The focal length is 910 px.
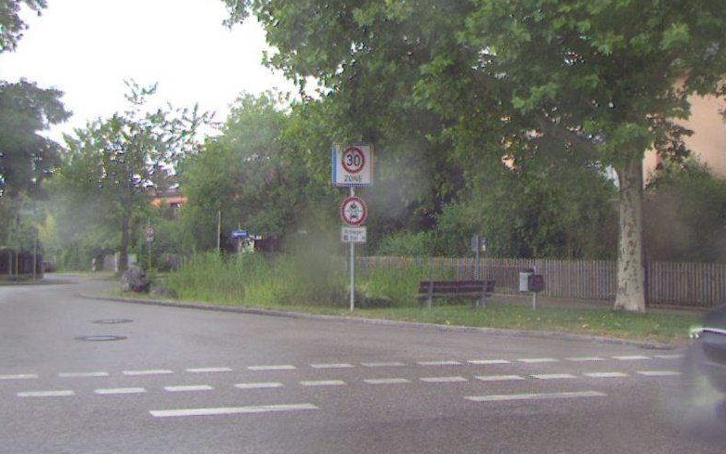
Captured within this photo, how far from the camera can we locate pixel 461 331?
14.2 m

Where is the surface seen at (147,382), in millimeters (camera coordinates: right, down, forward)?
(-2097, 1447, 8730)

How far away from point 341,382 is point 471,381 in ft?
4.40

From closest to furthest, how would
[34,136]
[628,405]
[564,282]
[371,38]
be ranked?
1. [628,405]
2. [371,38]
3. [564,282]
4. [34,136]

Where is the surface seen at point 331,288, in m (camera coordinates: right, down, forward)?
(-0.75, 1.36, 21.12)

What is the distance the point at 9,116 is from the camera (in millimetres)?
33905

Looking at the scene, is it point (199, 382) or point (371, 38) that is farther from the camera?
point (371, 38)

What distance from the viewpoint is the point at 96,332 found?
13.2 meters

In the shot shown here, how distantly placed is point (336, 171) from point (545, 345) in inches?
305

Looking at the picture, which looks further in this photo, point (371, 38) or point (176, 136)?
point (176, 136)

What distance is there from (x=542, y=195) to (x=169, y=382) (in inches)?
760

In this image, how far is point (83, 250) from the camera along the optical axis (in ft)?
208

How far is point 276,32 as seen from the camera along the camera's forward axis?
1543 centimetres

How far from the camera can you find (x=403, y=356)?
10889 mm

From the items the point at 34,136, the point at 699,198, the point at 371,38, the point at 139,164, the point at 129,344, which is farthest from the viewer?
the point at 139,164

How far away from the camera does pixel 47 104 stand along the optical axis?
3808 centimetres

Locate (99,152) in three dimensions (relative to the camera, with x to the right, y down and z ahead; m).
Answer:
(-12.14, -3.27, 41.52)

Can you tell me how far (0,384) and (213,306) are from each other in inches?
417

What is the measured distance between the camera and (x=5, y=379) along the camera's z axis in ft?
28.5

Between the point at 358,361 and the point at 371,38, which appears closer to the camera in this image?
the point at 358,361

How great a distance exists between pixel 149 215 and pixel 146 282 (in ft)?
93.5

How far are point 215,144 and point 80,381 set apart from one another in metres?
36.2

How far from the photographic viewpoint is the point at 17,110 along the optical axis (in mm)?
33817
